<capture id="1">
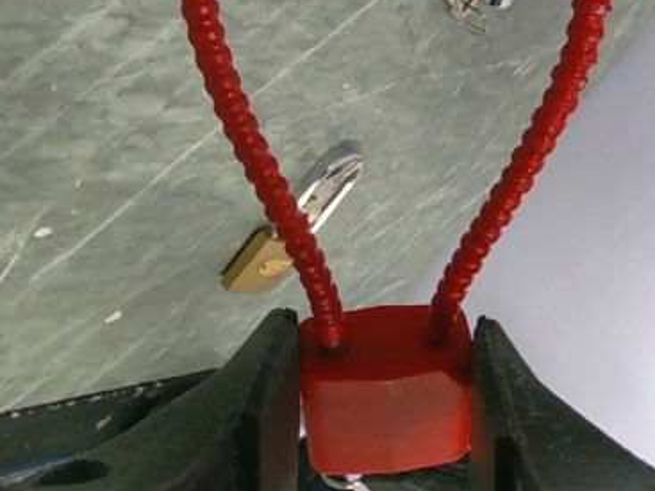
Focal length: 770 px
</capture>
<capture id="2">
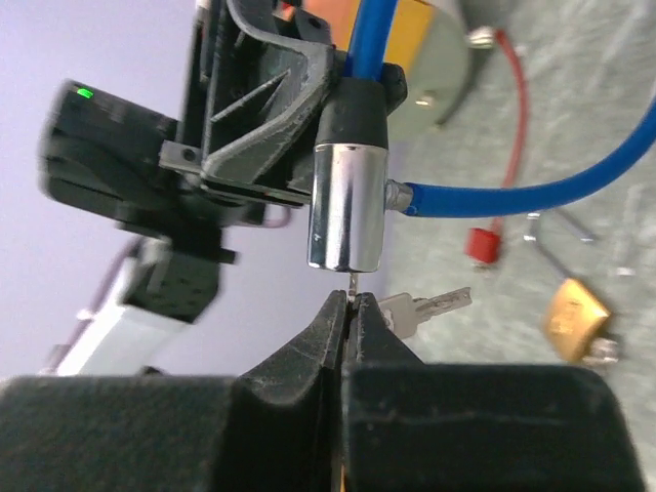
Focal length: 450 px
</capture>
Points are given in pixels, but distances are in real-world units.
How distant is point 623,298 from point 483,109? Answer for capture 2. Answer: ~28.8 cm.
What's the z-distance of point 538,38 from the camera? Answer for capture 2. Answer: ~41.1 cm.
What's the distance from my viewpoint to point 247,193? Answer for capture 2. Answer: ~21.9 cm.
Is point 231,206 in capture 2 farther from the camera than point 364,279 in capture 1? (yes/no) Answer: No.
